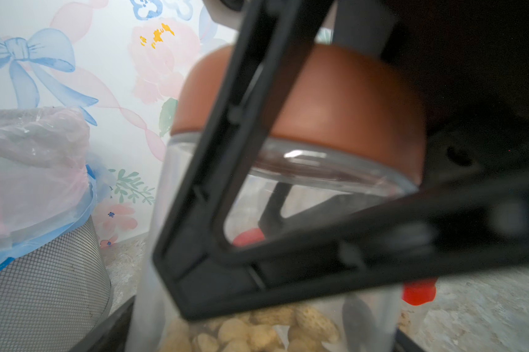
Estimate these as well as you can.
the jar @ 344,330 horizontal offset from tool tip:
1.1 inches right
